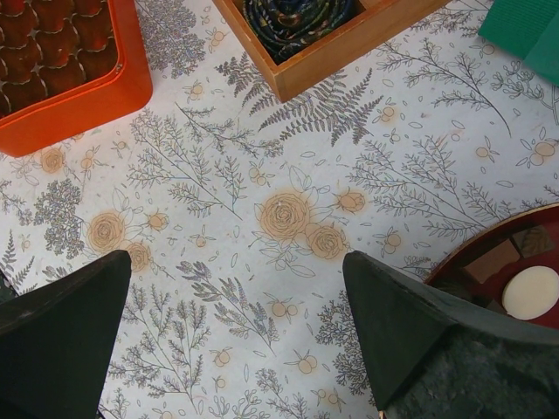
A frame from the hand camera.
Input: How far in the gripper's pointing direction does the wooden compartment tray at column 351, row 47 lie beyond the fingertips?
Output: 8.9 in.
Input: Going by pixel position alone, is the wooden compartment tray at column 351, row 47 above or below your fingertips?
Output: Above.
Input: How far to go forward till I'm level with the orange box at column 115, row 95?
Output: 8.9 in.
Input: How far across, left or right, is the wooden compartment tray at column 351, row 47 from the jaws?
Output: 3.7 in right.
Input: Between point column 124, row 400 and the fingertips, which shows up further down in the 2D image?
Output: Point column 124, row 400.
